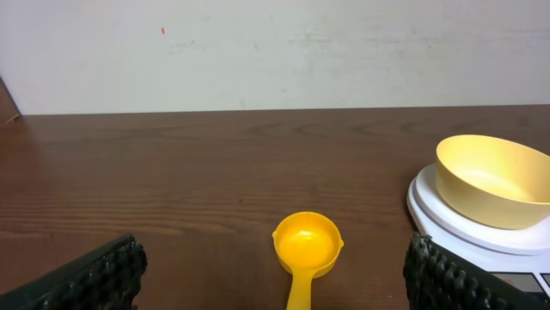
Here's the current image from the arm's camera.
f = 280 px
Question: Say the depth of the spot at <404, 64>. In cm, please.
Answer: That's 56.8 centimeters.

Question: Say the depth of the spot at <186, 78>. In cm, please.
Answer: That's 56.7 centimeters.

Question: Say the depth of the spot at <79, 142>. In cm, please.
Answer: That's 50.1 centimeters.

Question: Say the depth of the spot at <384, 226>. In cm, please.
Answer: That's 32.8 centimeters.

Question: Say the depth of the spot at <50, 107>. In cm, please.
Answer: That's 59.0 centimeters.

